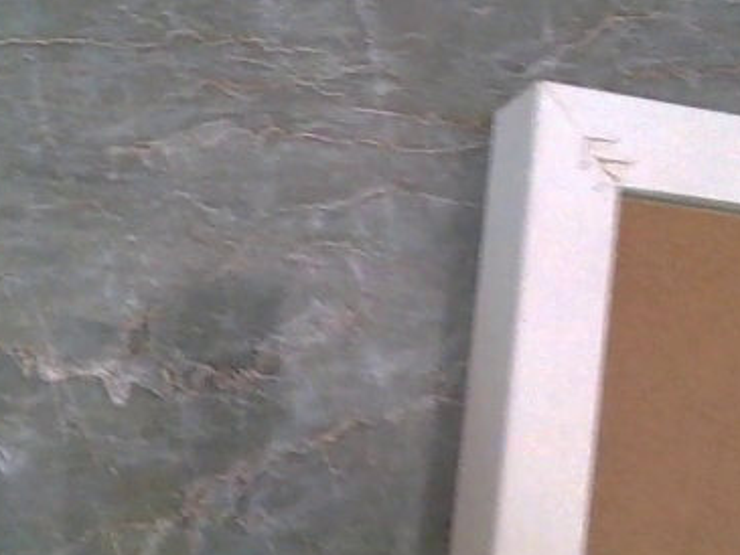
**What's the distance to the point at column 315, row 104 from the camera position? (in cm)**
The camera is 17.0 cm from the point at column 315, row 104.

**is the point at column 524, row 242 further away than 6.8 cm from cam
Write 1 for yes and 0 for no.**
1

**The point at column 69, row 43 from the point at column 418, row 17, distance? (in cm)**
It comes to 7.3 cm.

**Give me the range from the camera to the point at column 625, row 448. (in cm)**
I'd say 16.7 cm.

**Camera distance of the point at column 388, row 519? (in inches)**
Somewhere near 6.6 in.

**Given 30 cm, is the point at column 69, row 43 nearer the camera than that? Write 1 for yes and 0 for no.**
1

